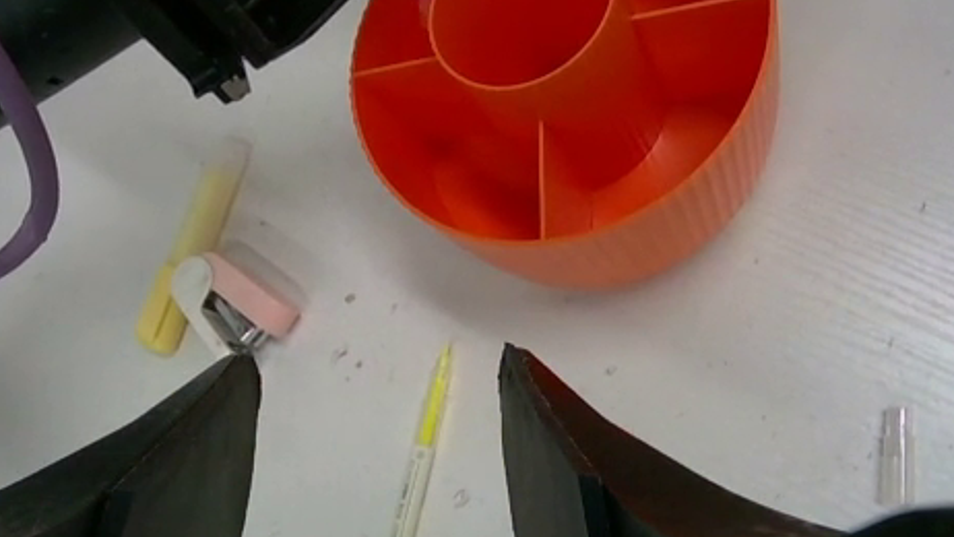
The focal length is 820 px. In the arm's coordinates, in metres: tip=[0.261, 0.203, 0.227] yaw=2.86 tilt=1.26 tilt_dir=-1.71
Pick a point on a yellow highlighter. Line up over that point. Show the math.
Yellow highlighter: pixel (424, 455)
Spot straight below the gripper: (616, 471)
Error right in the image ~ -0.081 m
Error up in the image ~ 0.011 m
Image right, in the arm's axes = (cos(yaw), sin(yaw)) = (cos(2.86), sin(2.86)) = (-0.961, 0.278)
Image up, in the arm's axes = (-sin(yaw), cos(yaw)) = (-0.278, -0.961)
Move = error right * image right + error up * image up = -0.081 * (-0.961, 0.278) + 0.011 * (-0.278, -0.961) = (0.075, -0.033) m
Goal = tip + move = (0.261, 0.203) + (0.075, -0.033) = (0.336, 0.170) m
Distance to move = sqrt(0.075**2 + (-0.033)**2) = 0.082 m
Lined up before the move (within 0.02 m)? 0.082 >= 0.02, so no
